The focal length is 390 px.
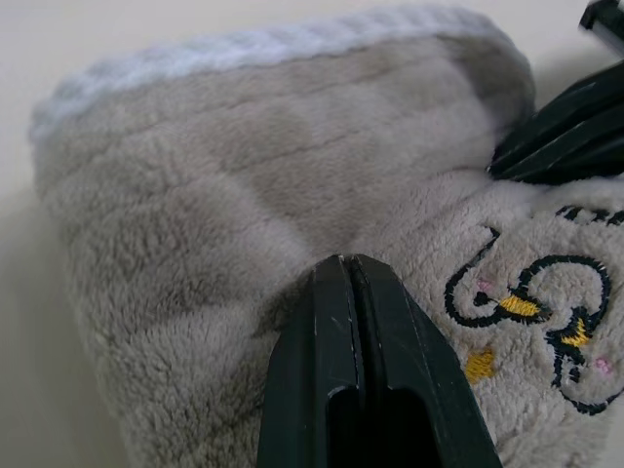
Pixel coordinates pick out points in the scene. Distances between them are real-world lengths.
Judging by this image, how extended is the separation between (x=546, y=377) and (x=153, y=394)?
0.253 feet

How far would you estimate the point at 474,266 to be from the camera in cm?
9.3

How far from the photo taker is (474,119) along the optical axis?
0.129m

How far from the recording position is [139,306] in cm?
7.5

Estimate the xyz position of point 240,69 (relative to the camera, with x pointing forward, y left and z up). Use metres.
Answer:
(0.101, 0.019, 0.044)

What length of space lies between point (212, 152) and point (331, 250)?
0.123 feet

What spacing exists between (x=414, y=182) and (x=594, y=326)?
5.5 centimetres

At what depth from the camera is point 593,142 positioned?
0.366 feet

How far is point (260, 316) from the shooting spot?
0.082 m

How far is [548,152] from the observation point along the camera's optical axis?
0.117 m

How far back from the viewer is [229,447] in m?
0.069

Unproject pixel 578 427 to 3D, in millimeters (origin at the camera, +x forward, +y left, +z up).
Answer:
(78, -55, -40)

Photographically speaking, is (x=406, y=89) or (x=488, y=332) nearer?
(x=488, y=332)

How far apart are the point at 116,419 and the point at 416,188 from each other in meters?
0.091

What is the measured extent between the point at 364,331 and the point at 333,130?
5.9 cm

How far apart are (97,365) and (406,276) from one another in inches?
2.74

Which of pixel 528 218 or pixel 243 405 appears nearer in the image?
pixel 243 405

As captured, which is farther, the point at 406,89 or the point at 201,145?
the point at 406,89

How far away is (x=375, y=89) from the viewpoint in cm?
11.4

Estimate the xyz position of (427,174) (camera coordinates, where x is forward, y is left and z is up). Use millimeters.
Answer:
(114, -34, 18)

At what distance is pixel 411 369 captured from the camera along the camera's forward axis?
6.0 centimetres
